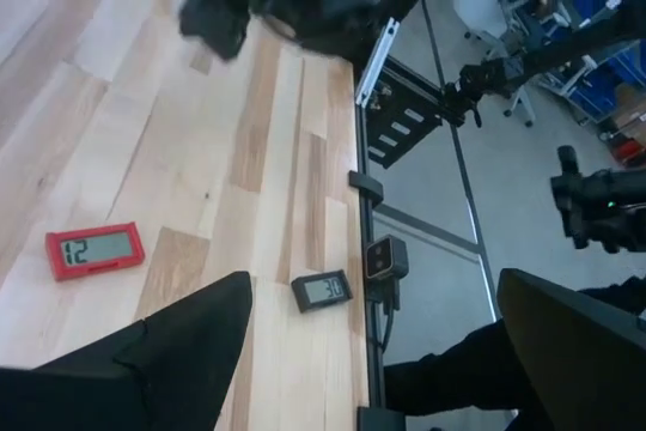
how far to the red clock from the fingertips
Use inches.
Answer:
11.3 inches
